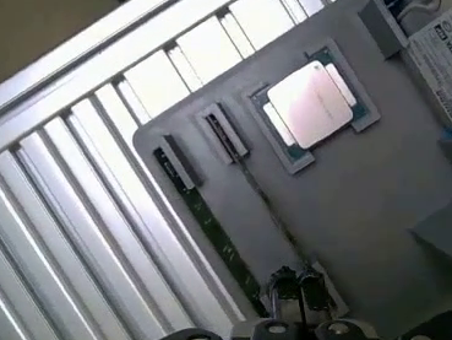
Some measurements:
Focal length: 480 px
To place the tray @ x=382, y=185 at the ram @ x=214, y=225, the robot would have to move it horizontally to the left in the image.
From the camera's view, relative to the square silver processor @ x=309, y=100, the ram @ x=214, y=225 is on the left.
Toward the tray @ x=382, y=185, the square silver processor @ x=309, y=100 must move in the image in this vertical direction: down.
